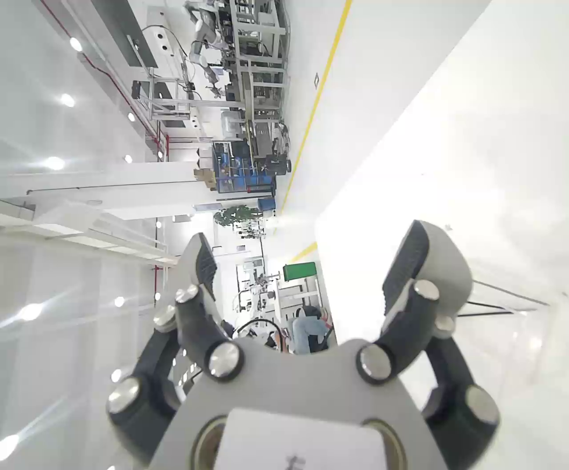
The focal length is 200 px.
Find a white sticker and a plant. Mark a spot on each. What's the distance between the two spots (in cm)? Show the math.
White sticker: pixel (258, 439), depth ≈ 4.5 cm
Plant: pixel (228, 216), depth ≈ 607.5 cm
Difference across the image ≈ 224.9 cm
Depth difference = 607.5 - 4.5 = 603.0 cm
Distance = sqrt(difference across the image^2 + depth difference^2) = sqrt(224.9^2 + 603.0^2) = 643.6 cm
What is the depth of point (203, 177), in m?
4.90
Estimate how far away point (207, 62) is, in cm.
325.3
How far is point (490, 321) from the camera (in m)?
0.21
